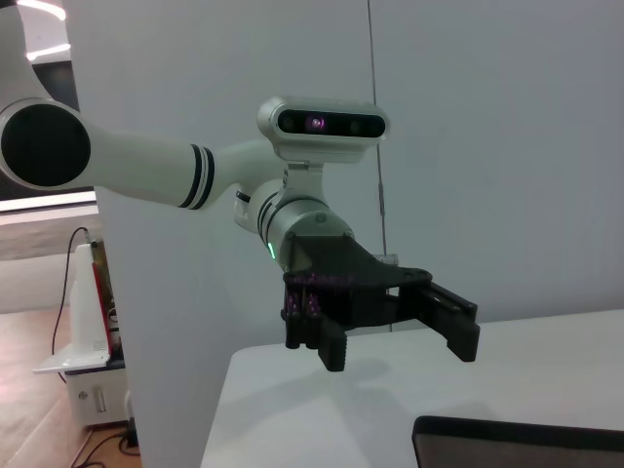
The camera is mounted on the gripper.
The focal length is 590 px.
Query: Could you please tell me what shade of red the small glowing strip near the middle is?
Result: The small glowing strip is actually green, not red.
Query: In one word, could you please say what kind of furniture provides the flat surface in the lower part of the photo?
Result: Table
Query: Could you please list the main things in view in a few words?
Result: Robot arm, camera, black gripper, white table, dark-edged object
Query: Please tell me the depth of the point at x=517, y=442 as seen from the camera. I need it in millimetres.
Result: approx. 557 mm
